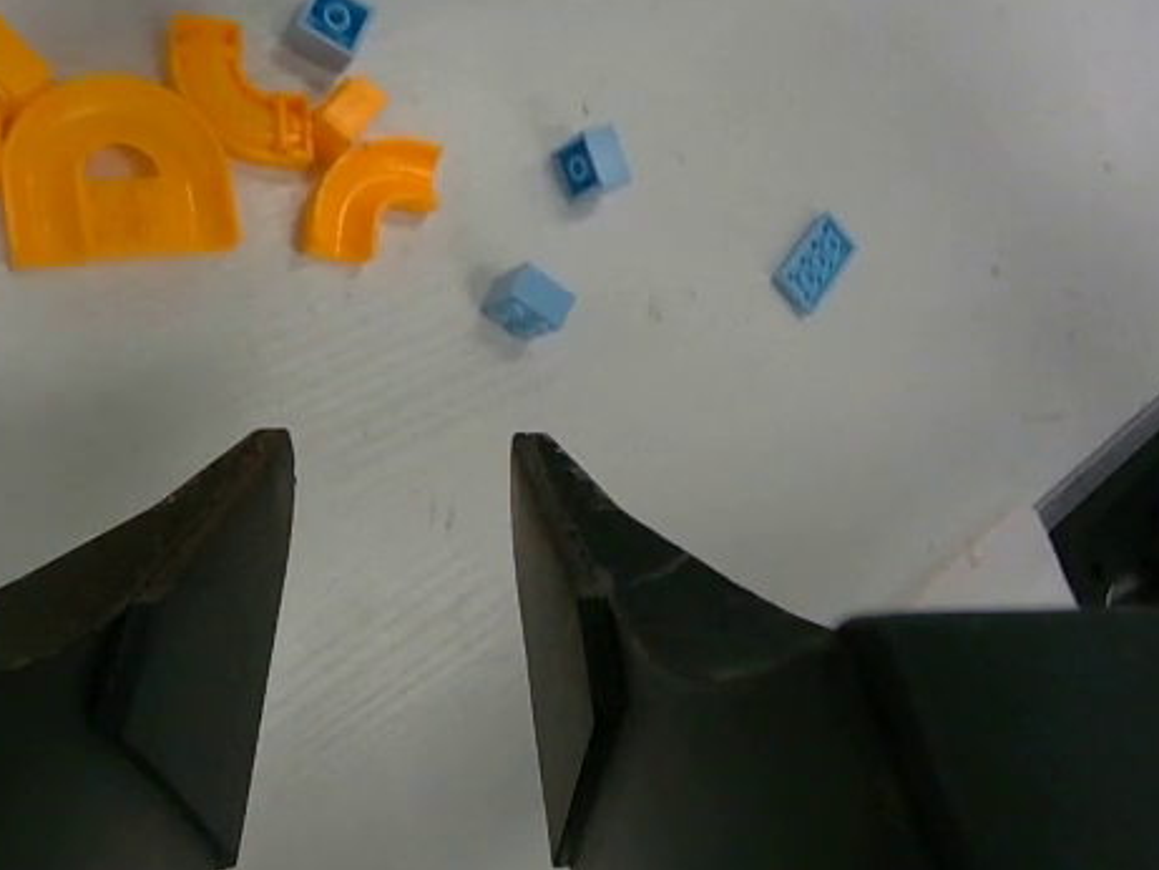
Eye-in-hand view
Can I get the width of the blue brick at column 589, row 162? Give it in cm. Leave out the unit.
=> 1.9
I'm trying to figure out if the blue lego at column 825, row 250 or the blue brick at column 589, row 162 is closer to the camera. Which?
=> blue brick
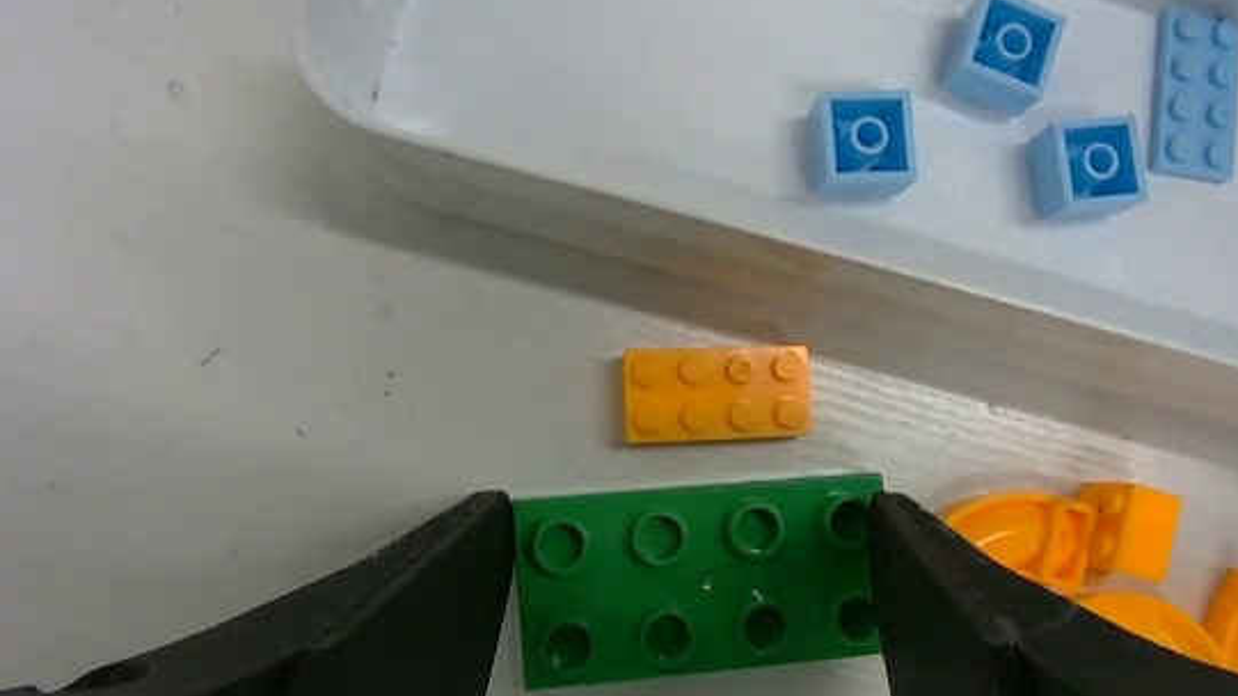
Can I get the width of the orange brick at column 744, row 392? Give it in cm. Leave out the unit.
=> 1.6
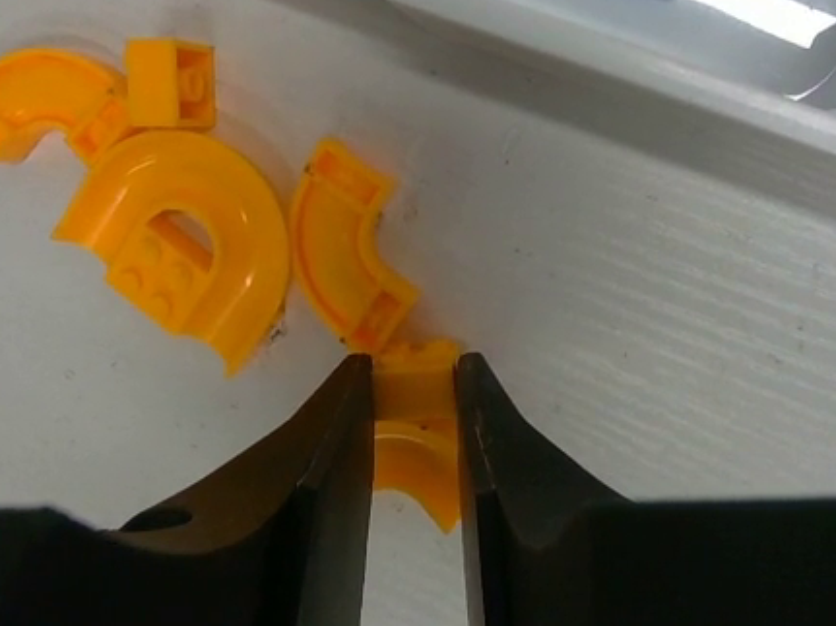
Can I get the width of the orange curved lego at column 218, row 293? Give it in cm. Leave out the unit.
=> 4.6
